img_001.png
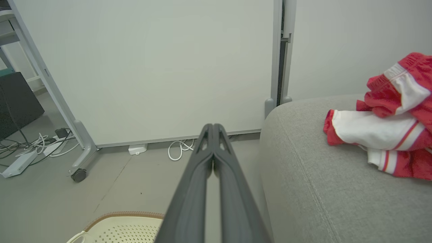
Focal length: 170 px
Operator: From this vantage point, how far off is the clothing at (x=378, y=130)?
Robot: Approx. 21.6 centimeters
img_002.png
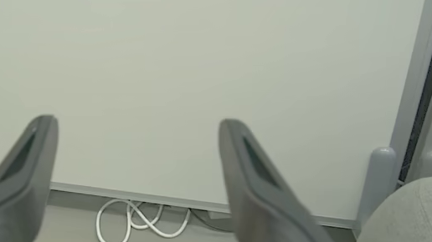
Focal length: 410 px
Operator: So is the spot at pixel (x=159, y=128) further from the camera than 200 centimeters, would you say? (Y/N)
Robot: N
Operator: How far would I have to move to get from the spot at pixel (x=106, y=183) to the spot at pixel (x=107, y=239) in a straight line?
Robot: Approx. 11.6 centimeters
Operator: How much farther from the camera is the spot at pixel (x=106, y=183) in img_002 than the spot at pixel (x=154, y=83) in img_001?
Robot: 14.0 centimeters
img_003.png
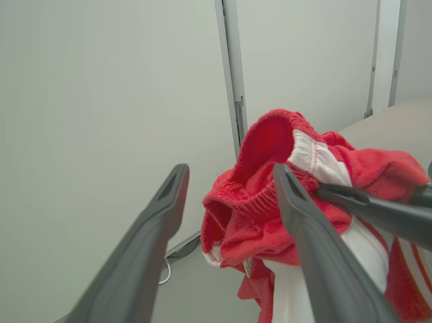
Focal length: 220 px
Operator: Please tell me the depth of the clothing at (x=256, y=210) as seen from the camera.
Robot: Approx. 13.5 centimeters
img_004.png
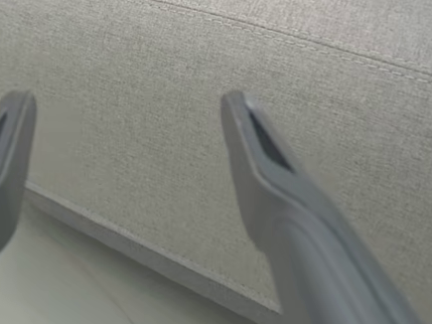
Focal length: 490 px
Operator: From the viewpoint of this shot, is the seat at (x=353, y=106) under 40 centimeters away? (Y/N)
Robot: Y
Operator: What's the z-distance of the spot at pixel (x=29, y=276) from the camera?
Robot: Approx. 55.7 centimeters
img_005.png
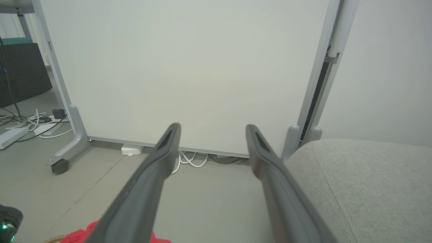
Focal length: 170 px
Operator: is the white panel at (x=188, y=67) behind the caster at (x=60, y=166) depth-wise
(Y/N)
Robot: N
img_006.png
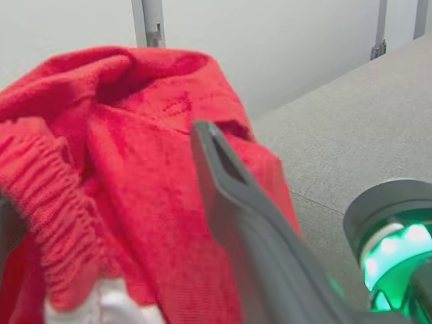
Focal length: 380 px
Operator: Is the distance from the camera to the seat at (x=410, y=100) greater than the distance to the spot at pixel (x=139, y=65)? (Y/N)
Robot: Y
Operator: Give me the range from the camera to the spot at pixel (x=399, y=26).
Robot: Approx. 144.2 centimeters
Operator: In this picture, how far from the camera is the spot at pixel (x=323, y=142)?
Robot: Approx. 60.0 centimeters
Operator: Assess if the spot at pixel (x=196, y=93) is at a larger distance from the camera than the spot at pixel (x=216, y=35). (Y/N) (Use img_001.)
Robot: Y
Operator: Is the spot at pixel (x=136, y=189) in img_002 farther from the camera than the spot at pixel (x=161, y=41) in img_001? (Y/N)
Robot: Y
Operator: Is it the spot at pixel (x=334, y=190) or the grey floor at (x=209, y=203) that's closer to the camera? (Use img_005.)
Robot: The spot at pixel (x=334, y=190)
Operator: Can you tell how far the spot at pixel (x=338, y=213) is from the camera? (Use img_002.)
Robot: Approx. 85.5 centimeters
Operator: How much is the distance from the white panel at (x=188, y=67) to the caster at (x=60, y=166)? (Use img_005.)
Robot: Approx. 70.2 centimeters
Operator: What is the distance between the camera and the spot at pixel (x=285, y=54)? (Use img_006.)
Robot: Approx. 115.6 centimeters
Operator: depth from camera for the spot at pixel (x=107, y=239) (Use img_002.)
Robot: Approx. 85.1 centimeters
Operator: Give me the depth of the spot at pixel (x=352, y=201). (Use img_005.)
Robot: Approx. 21.4 centimeters
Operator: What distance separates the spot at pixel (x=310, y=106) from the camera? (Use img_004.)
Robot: Approx. 30.6 centimeters
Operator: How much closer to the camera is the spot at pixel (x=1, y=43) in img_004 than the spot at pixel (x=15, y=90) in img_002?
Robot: 40.3 centimeters
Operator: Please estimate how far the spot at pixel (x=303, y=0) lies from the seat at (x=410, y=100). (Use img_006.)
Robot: Approx. 57.8 centimeters
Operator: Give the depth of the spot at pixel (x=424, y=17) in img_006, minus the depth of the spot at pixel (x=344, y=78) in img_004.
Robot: 106.1 centimeters
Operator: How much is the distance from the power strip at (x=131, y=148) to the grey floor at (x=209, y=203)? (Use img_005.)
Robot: Approx. 47.8 centimeters
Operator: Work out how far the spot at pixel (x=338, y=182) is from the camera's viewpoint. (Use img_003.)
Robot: Approx. 12.2 centimeters
